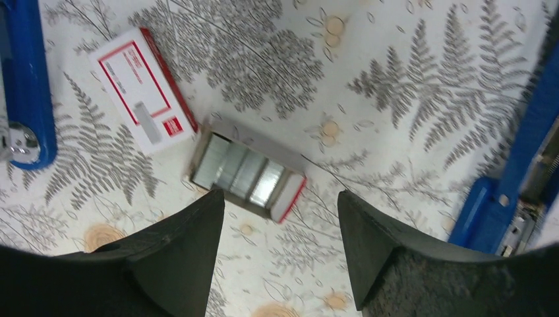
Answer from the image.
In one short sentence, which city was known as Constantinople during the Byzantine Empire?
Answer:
The city now called Istanbul was known as Constantinople.
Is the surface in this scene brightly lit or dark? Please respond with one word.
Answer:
Bright
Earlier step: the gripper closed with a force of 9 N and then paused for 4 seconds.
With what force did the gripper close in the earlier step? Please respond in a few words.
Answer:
A force of 9 N
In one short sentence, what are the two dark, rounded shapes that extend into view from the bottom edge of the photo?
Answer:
They are the fingers of the gripper.
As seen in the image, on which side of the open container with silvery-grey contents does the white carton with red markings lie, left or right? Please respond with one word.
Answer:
Left
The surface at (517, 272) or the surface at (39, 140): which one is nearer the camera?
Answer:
The surface at (517, 272) is nearer the lens.
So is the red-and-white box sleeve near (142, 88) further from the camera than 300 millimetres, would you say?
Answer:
no
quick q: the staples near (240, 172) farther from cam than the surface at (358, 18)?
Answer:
yes
